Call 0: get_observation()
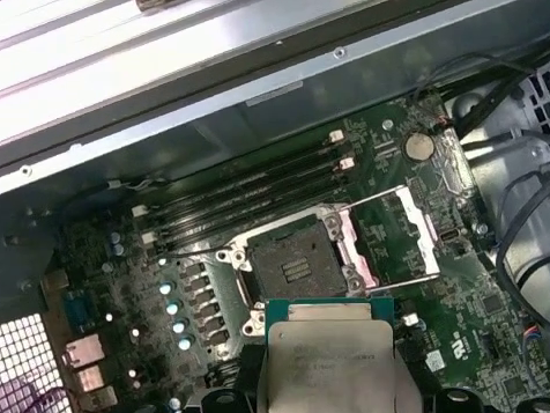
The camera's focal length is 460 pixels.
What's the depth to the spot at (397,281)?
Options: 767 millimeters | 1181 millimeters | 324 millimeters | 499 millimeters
324 millimeters

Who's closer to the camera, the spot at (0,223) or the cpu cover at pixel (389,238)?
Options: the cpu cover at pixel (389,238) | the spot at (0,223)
the spot at (0,223)

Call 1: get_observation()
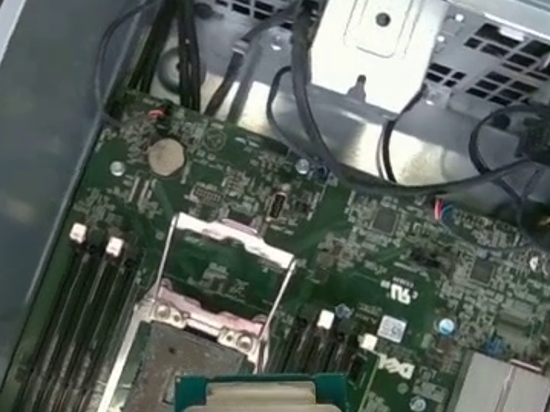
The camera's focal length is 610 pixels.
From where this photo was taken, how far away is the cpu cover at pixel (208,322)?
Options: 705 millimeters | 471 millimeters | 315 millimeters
315 millimeters

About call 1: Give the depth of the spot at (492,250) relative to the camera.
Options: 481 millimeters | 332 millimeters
332 millimeters

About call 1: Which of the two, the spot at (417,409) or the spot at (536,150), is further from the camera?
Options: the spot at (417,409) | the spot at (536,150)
the spot at (417,409)

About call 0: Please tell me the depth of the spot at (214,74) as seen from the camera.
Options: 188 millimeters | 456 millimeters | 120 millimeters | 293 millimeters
188 millimeters

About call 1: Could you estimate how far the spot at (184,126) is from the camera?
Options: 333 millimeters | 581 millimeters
333 millimeters

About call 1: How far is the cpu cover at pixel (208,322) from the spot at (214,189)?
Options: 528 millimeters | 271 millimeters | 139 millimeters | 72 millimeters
72 millimeters

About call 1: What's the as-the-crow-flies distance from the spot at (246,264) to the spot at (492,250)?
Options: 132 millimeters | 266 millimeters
132 millimeters

